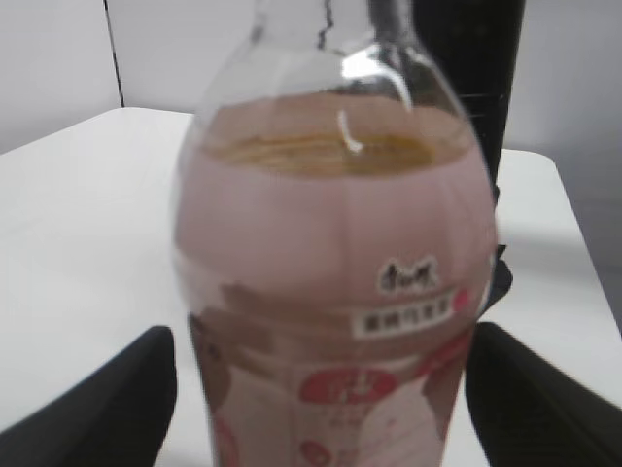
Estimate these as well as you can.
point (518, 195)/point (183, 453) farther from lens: Point (518, 195).
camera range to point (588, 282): 0.341 m.
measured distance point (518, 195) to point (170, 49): 0.463 m.
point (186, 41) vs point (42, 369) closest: Point (42, 369).
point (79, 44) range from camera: 0.600 m.
